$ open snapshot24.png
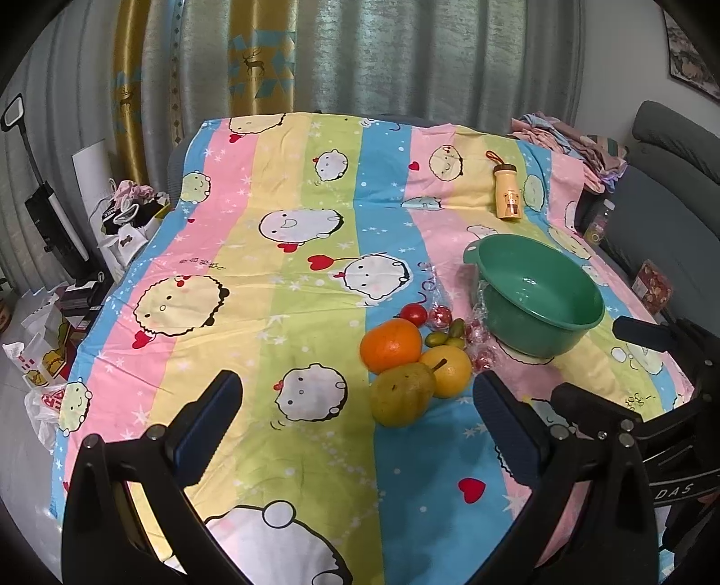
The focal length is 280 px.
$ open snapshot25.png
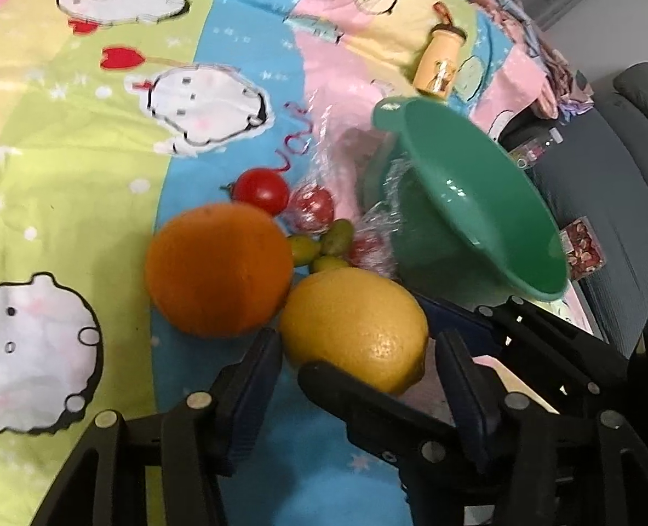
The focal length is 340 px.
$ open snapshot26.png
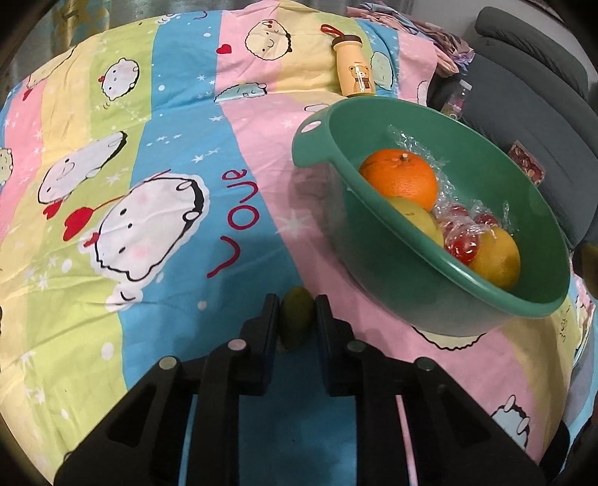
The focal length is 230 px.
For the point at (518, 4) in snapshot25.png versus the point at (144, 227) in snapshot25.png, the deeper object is the point at (518, 4) in snapshot25.png.
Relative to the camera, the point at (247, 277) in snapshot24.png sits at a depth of 39.6 centimeters.
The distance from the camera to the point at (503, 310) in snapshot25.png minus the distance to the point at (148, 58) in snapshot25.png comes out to -7.3 centimeters.
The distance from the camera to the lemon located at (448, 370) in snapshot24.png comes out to 24.4 centimeters.
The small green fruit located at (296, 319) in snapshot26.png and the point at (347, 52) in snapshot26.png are 47.3 centimeters apart.
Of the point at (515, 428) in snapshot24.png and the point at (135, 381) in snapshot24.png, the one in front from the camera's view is the point at (515, 428) in snapshot24.png.
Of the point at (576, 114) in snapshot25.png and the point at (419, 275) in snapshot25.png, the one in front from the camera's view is the point at (419, 275) in snapshot25.png.
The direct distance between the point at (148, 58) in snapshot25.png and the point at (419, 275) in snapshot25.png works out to 27.8 centimeters.
